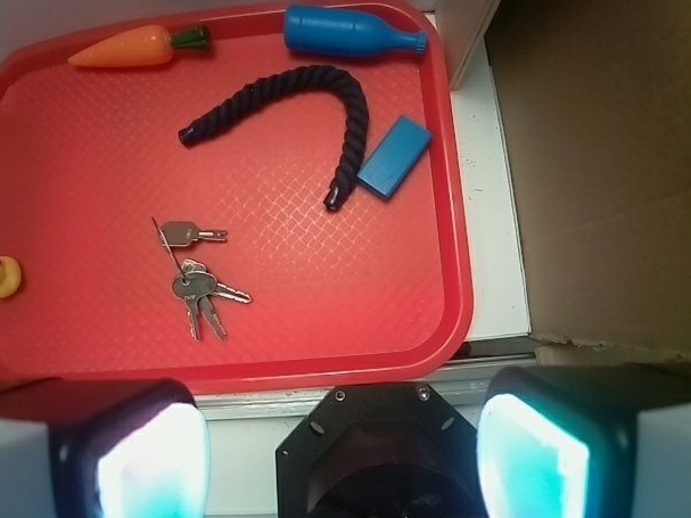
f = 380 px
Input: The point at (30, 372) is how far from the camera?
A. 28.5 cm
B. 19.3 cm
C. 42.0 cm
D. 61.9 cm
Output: A
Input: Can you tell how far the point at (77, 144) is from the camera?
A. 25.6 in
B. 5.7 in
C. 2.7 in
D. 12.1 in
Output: D
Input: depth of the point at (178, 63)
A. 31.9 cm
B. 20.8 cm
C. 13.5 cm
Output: A
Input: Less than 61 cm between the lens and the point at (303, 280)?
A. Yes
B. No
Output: A
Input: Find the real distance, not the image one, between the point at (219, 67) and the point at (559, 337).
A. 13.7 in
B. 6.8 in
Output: A
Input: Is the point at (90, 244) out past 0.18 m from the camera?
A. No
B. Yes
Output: B
